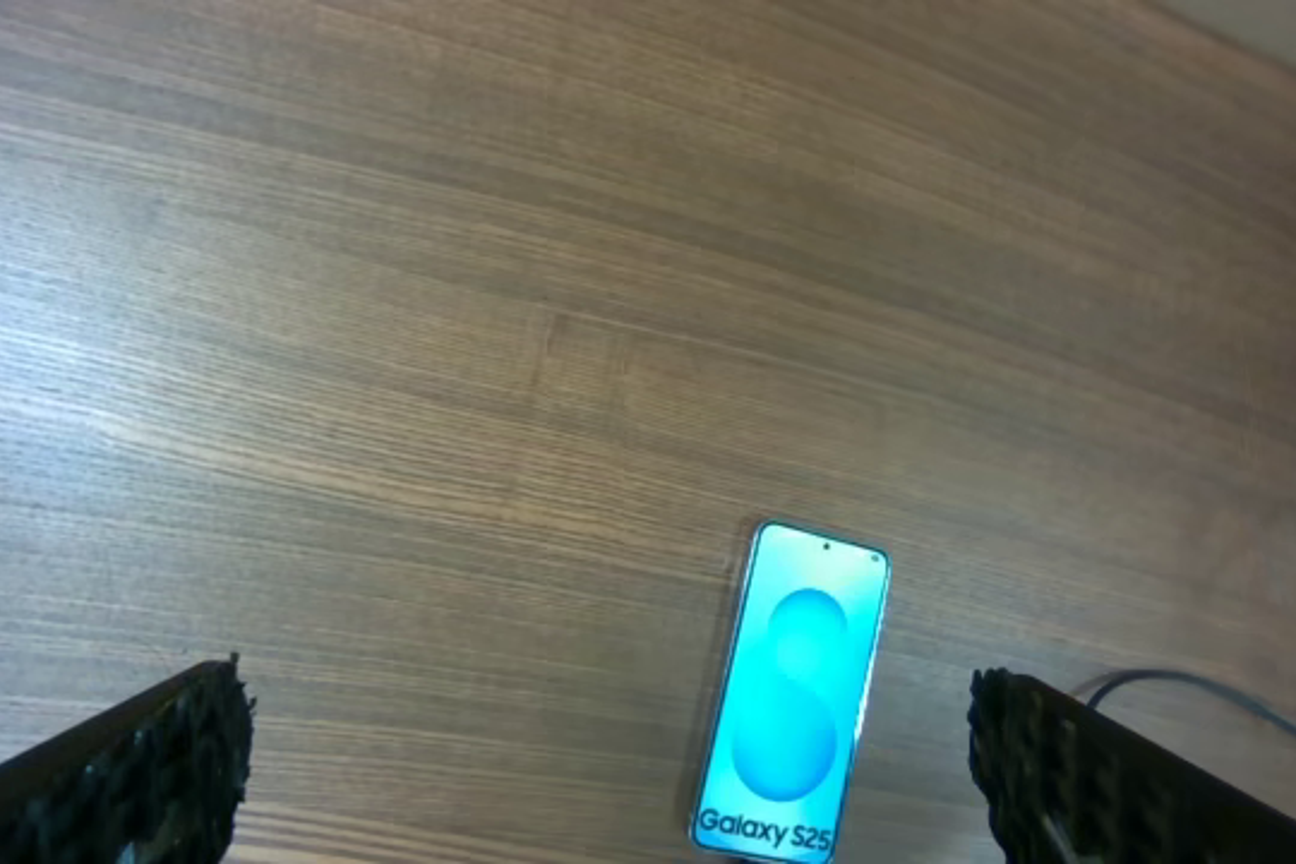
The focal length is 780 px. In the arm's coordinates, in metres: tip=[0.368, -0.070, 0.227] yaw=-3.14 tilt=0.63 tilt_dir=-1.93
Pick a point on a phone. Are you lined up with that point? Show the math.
Phone: pixel (819, 577)
Going straight down, the gripper lands at: (477, 586)
Offset right in the picture ≈ 0.155 m
Offset up in the picture ≈ 0.004 m
Picture right, in the arm's axes = (cos(yaw), sin(yaw)) = (cos(-3.14), sin(-3.14)) = (-1.000, -0.002)
Picture up, in the arm's axes = (-sin(yaw), cos(yaw)) = (0.002, -1.000)
Move = offset right · picture right + offset up · picture up = 0.155 · (-1.000, -0.002) + 0.004 · (0.002, -1.000) = (-0.155, -0.004) m
Goal = tip + move = (0.368, -0.070) + (-0.155, -0.004) = (0.213, -0.074) m
Length of the move = √((-0.155)² + (-0.004)²) = 0.155 m
Lined up (within 0.02 m)? 0.155 ≥ 0.02, so no
